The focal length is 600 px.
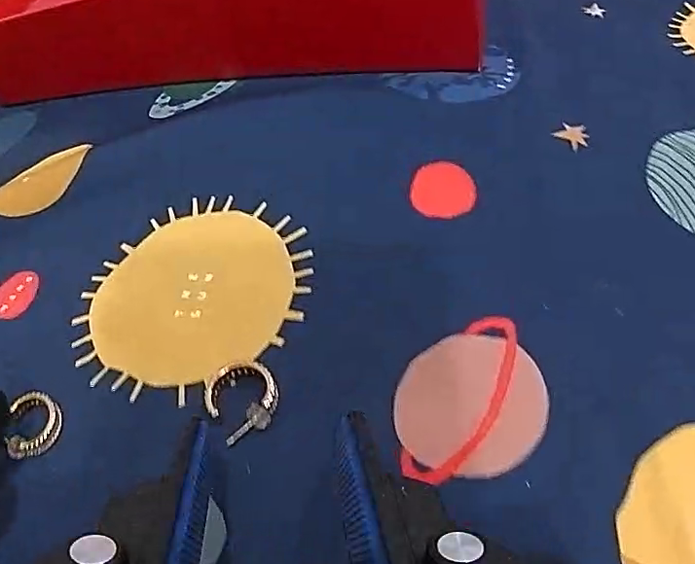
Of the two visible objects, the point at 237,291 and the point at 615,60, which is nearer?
the point at 237,291

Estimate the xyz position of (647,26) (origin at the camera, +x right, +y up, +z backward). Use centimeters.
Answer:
(12.7, 10.4, -21.2)

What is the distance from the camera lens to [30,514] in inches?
5.06

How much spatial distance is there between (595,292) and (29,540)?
155 millimetres

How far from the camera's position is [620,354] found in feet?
0.437

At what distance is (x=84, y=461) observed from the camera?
0.450 feet

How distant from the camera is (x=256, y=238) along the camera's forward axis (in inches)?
6.91

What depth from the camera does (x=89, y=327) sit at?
0.165 metres

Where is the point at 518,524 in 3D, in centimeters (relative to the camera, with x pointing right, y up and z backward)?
(3.6, -4.9, -11.4)

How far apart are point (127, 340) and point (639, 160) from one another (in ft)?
0.528

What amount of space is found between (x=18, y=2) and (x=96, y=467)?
0.264 metres

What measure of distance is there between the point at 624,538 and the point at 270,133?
165mm

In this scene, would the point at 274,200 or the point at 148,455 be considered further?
the point at 274,200

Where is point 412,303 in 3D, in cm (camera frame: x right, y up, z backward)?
(1.6, -0.6, -15.3)

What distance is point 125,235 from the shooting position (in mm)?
186

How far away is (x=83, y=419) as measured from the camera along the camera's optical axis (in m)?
0.145

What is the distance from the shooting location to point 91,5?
208 millimetres

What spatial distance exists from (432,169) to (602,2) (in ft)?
0.440

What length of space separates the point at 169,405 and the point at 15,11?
0.827ft

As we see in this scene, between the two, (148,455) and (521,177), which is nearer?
(148,455)

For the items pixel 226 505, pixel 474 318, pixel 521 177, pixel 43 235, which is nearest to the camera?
pixel 226 505

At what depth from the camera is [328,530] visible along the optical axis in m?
0.120

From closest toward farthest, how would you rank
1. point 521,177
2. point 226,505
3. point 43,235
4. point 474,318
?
point 226,505, point 474,318, point 521,177, point 43,235
